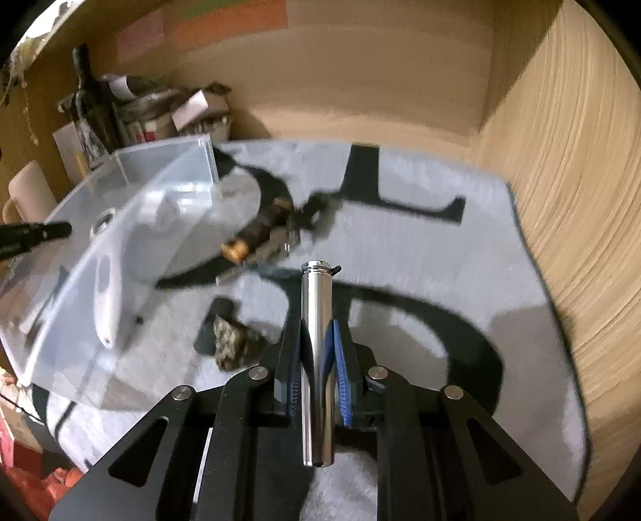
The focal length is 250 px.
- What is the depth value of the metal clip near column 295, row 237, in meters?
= 0.205
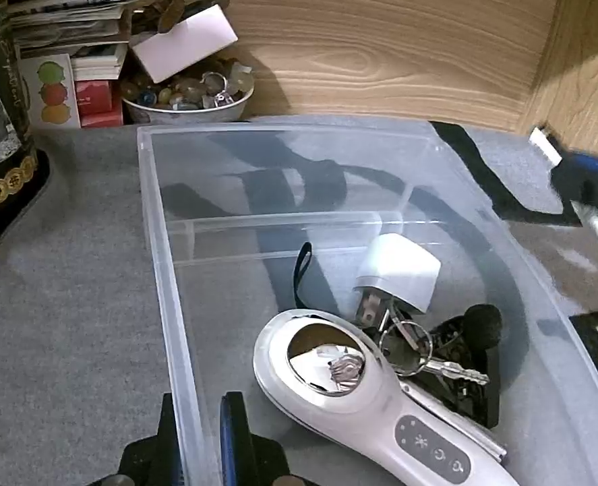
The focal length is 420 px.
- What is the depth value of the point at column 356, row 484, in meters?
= 0.153
